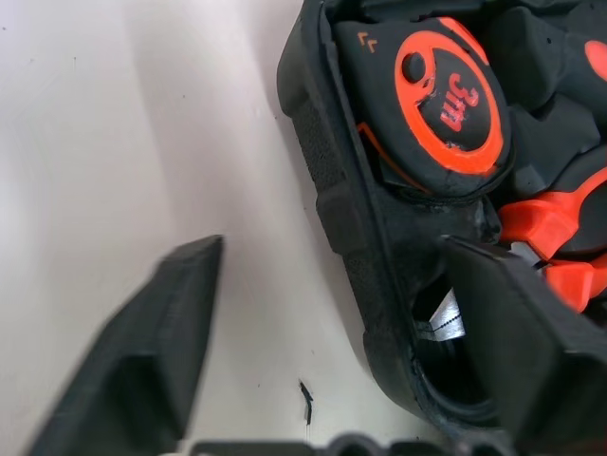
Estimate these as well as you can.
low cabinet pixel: No low cabinet visible.
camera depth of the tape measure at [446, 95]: 108 mm.
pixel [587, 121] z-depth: 136 mm.
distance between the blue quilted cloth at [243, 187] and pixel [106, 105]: No blue quilted cloth in this image.
